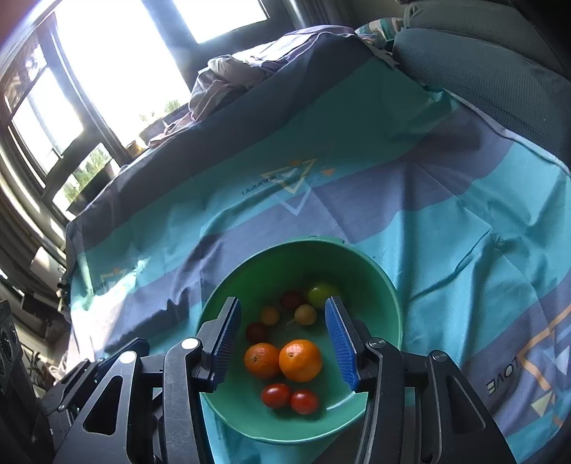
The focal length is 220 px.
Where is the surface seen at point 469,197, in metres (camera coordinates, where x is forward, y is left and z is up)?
(0.285, -0.332, 0.086)

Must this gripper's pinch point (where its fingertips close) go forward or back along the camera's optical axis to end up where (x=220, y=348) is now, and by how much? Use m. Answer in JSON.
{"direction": "back", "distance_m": 0.049}

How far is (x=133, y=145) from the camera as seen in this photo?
1007 millimetres

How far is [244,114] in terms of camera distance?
48.3 cm

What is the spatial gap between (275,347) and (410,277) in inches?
7.27

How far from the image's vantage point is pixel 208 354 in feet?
0.238

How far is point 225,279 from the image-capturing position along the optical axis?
248 millimetres

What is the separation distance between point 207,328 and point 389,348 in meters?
0.079

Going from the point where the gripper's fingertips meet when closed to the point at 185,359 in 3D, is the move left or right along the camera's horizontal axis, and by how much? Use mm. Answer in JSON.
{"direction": "left", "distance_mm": 38}

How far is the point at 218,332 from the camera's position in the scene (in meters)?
0.087

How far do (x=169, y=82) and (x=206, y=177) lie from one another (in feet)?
3.028

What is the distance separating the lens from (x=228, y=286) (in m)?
0.251

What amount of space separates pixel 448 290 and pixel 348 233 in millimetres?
172

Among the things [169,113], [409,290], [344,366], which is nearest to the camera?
[344,366]

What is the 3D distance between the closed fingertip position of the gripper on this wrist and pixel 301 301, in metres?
0.141

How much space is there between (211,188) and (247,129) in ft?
0.599

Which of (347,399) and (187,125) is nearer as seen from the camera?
(347,399)

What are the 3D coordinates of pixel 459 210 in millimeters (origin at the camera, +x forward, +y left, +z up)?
(280, -294, 58)

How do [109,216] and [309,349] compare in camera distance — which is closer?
[309,349]

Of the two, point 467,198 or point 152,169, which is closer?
point 467,198

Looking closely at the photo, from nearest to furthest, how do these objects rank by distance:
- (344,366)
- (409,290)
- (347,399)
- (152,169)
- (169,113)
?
(344,366) → (347,399) → (409,290) → (152,169) → (169,113)

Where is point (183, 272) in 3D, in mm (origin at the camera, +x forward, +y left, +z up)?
(371, 185, -50)

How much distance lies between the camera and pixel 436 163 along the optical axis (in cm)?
35.2

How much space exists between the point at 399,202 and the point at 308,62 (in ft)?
1.242

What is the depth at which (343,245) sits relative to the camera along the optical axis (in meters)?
0.214

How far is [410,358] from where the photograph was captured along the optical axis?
0.223ft

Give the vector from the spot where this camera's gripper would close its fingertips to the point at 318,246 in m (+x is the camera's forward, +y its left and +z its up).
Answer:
(0.105, -0.035, 0.035)
